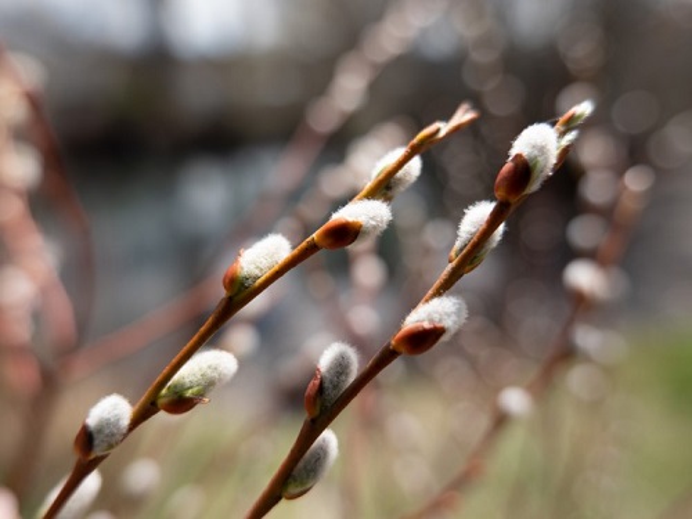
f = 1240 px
[request] Quick question, how long is the fuzzy white flower at pixel (x=197, y=379) in cm?
[reply] 1.5
[request] I want to know how far the fuzzy white flower at pixel (x=197, y=379) is from the camera. Give it in cm.
[reply] 21.1
